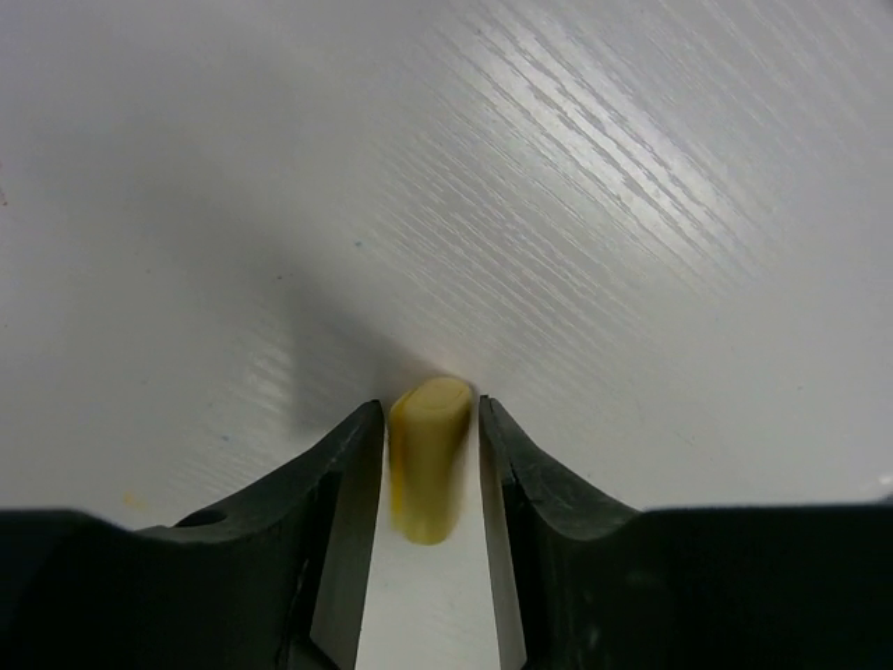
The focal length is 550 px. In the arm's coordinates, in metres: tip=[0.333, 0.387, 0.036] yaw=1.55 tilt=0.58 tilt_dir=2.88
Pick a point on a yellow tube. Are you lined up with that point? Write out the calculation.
Yellow tube: at (429, 419)
Where the gripper would land: (429, 410)
Offset right in the picture ~ -0.001 m
Offset up in the picture ~ 0.006 m
Picture right, in the arm's axes = (cos(yaw), sin(yaw)) = (cos(1.55), sin(1.55)) = (0.021, 1.000)
Picture up, in the arm's axes = (-sin(yaw), cos(yaw)) = (-1.000, 0.021)
Move = offset right * picture right + offset up * picture up = -0.001 * (0.021, 1.000) + 0.006 * (-1.000, 0.021) = (-0.006, -0.001) m
Target = tip + move = (0.333, 0.387) + (-0.006, -0.001) = (0.327, 0.386) m
Length of the move = sqrt((-0.006)**2 + (-0.001)**2) = 0.006 m
Lined up (within 0.02 m)? 0.006 < 0.02, so yes
